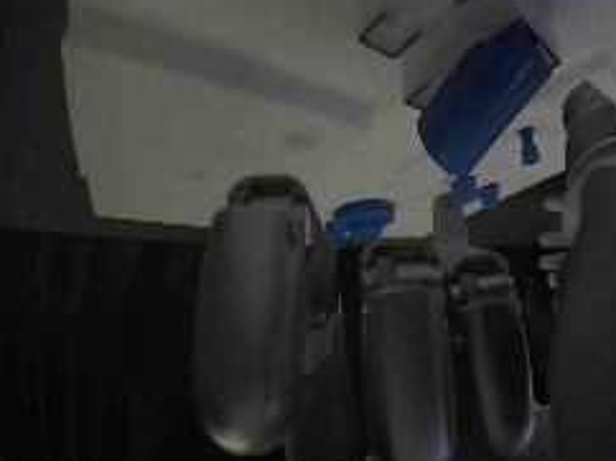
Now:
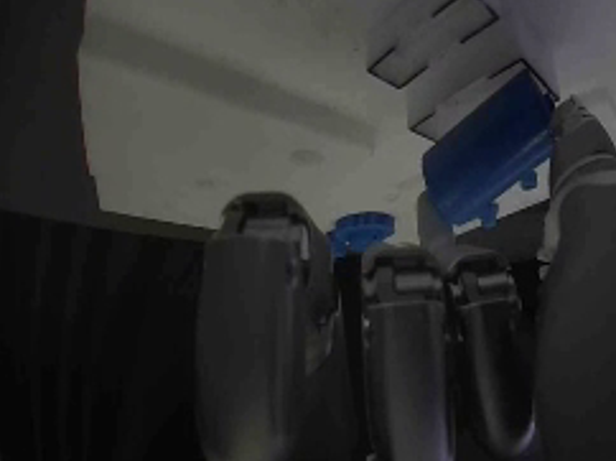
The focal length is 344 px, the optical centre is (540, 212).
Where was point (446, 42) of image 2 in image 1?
[441, 4]
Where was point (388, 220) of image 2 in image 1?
[387, 207]
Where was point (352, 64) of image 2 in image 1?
[344, 37]
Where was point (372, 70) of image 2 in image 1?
[364, 39]
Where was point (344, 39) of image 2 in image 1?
[334, 9]
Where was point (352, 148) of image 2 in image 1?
[347, 129]
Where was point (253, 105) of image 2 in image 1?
[242, 87]
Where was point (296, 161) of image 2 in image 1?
[289, 146]
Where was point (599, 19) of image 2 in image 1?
out of view
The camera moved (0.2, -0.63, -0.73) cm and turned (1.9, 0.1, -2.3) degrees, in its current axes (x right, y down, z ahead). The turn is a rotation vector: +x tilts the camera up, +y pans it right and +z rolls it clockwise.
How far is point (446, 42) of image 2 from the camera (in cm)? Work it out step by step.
In image 1: (441, 4)
Lens distortion: too large to triangulate
Depth: about 12.4 cm
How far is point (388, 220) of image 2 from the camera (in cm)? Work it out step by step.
In image 1: (387, 207)
Lens distortion: too large to triangulate
Depth: about 31.6 cm
